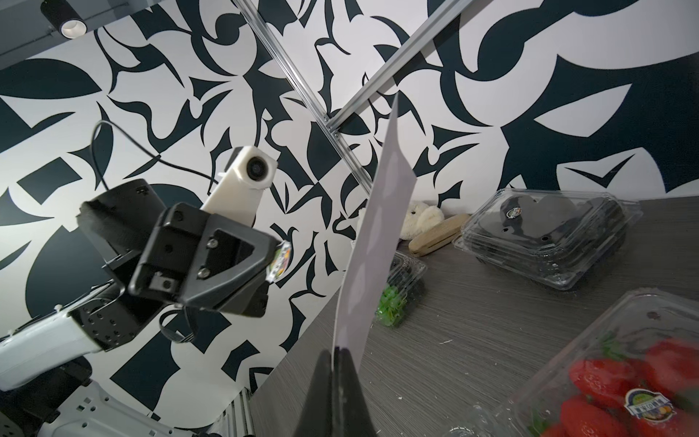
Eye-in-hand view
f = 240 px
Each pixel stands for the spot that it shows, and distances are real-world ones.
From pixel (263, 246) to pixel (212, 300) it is 2 inches.
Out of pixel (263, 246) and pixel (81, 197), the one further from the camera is pixel (81, 197).
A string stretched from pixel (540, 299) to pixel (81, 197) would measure 38 inches.
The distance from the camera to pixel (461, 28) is 17 inches.
